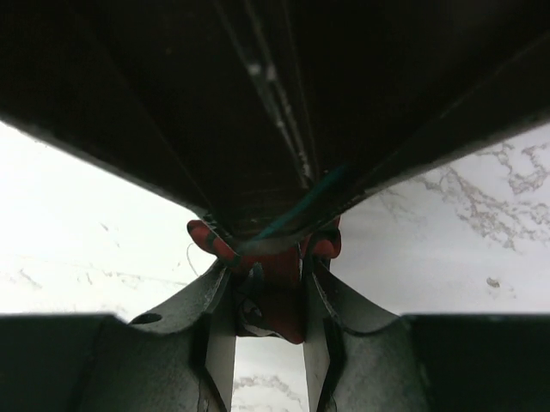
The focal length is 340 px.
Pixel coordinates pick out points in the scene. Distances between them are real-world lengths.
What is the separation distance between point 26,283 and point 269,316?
15.7 cm

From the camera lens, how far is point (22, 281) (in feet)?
0.613

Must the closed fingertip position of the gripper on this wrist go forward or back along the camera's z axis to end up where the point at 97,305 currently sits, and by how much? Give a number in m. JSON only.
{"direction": "forward", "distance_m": 0.039}

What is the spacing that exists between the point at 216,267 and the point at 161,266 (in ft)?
0.231

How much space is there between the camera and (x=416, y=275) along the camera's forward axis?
161 millimetres

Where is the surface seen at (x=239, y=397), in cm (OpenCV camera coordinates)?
(-2.1, 11.6, 20.3)

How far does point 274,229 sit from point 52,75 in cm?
5.0

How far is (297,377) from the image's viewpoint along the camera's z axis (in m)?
0.192

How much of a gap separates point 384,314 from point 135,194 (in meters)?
0.128

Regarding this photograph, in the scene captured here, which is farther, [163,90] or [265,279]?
[265,279]

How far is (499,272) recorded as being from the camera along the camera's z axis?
6.13 inches

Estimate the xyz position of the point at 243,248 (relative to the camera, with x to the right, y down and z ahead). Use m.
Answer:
(-0.007, 0.010, 0.082)

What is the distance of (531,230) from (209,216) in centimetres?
15.0

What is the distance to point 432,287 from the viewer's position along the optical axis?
0.162 m

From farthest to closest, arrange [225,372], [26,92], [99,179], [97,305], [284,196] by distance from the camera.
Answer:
[97,305] > [99,179] > [225,372] > [284,196] > [26,92]

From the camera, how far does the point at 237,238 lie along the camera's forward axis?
77mm

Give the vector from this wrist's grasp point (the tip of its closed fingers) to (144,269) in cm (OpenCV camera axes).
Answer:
(-6.5, 1.2, 2.6)

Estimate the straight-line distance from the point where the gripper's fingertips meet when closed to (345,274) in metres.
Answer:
0.042

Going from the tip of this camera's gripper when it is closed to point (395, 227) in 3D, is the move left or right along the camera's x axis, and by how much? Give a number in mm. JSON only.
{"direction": "right", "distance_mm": 58}

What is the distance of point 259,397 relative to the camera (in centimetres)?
20.1

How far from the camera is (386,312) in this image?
0.079 meters

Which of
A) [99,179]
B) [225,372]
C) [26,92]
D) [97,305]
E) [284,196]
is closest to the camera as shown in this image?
[26,92]

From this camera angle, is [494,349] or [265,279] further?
[265,279]

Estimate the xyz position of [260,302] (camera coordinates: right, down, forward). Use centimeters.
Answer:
(-0.4, 3.1, 11.0)

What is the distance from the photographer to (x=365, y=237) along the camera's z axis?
156 mm
